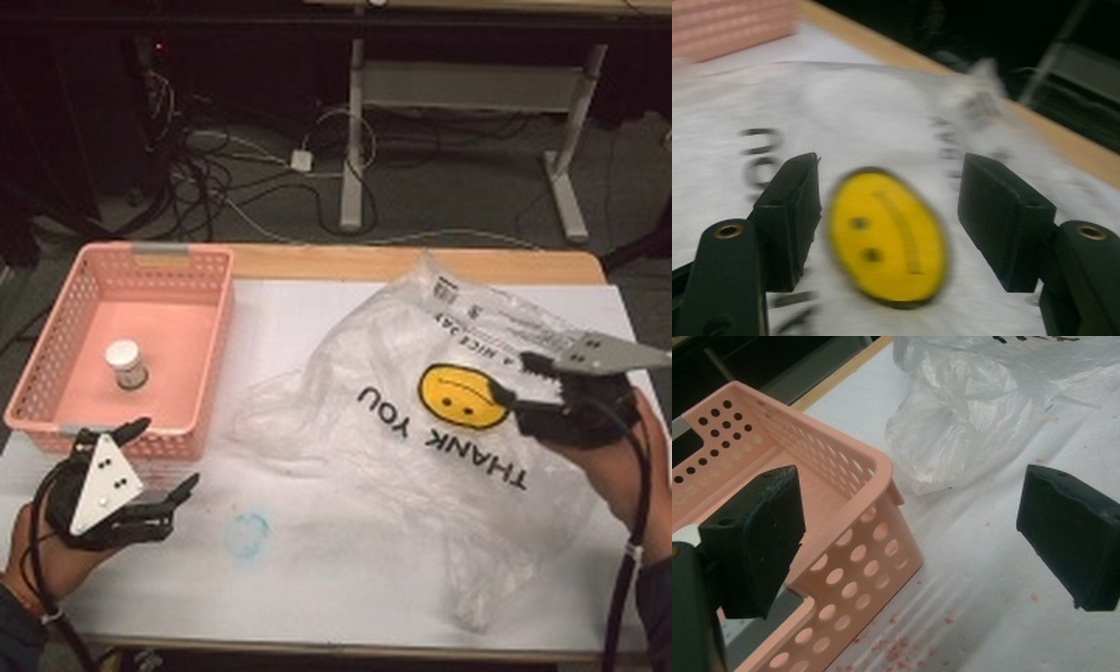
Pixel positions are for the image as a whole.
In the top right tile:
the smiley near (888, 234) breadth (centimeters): 11
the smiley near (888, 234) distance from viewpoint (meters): 0.23
